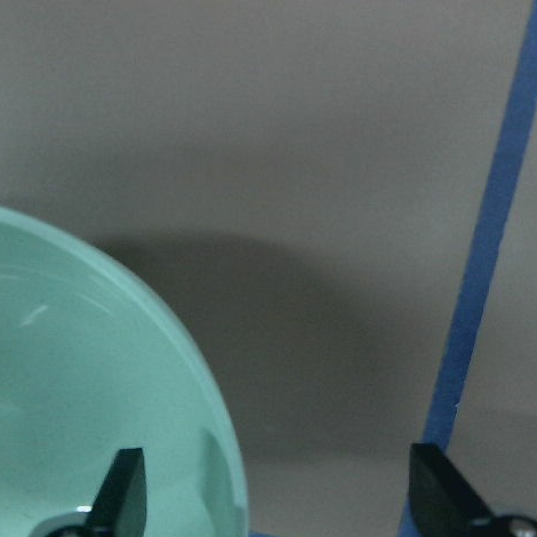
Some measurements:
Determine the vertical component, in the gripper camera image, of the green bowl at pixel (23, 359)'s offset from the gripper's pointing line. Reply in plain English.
25 millimetres up in the wrist view.
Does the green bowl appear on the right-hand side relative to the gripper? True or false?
false
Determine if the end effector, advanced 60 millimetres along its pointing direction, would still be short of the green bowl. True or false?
false
